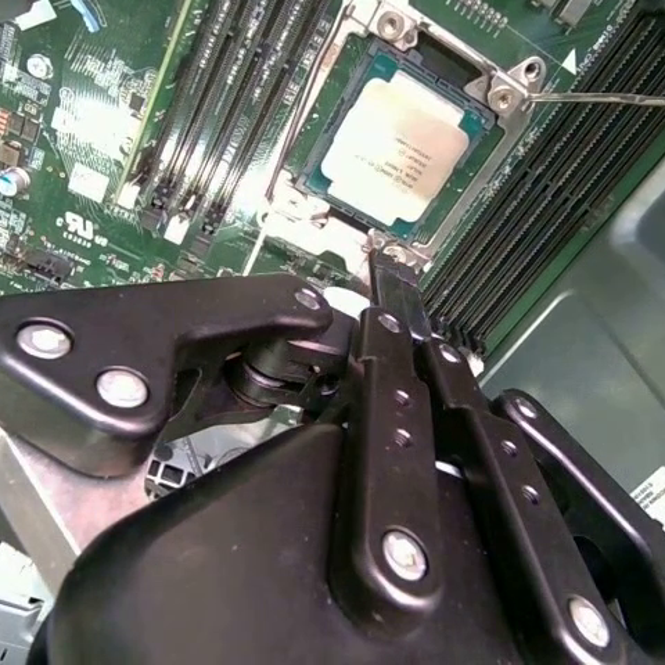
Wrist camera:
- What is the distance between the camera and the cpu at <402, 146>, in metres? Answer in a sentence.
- I'd say 0.194 meters.
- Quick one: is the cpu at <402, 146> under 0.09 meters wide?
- yes
